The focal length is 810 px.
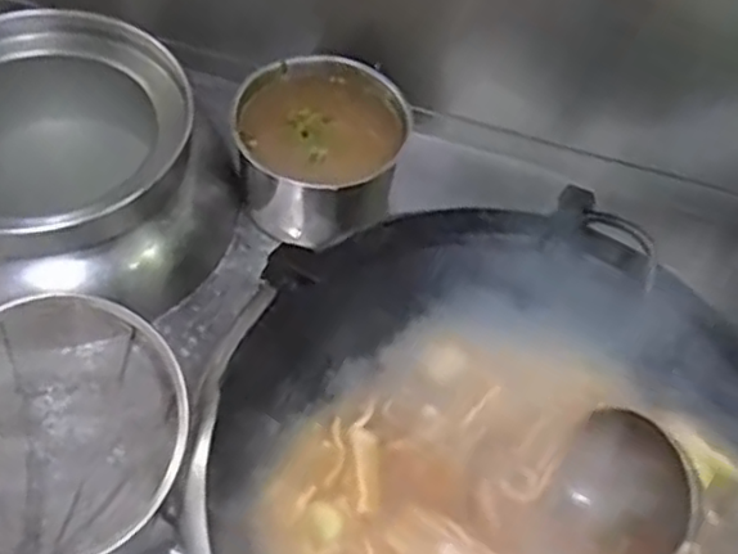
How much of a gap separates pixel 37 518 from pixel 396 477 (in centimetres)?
31.8

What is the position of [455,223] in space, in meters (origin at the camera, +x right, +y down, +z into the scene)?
(0.079, -0.049, 0.755)

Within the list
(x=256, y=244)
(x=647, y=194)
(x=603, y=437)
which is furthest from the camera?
(x=647, y=194)

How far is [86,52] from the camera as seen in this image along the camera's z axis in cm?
89.0

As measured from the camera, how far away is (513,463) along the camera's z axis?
2.239ft

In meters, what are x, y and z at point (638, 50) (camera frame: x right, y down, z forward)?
(0.350, -0.295, 1.098)

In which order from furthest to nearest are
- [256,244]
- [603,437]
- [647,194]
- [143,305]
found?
[647,194]
[256,244]
[143,305]
[603,437]

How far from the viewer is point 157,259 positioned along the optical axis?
2.747 feet

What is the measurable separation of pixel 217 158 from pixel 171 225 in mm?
178

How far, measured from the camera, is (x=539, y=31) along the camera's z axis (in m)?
1.120

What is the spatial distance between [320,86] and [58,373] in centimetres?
42.1

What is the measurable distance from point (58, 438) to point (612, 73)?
0.835 metres

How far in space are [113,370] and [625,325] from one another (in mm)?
462

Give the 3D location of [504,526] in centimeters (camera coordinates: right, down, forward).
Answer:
(10.6, 19.6, 64.4)

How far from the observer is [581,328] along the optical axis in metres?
0.719

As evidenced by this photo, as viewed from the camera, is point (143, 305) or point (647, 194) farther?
point (647, 194)

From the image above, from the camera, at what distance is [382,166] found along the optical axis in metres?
0.869

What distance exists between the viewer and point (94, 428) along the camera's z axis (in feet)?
2.388

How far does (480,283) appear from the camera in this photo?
0.712 metres

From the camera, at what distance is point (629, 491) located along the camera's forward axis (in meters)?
0.648

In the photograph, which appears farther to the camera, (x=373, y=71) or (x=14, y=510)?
(x=373, y=71)

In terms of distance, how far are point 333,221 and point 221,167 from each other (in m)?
0.169

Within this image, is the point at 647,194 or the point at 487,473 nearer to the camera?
the point at 487,473
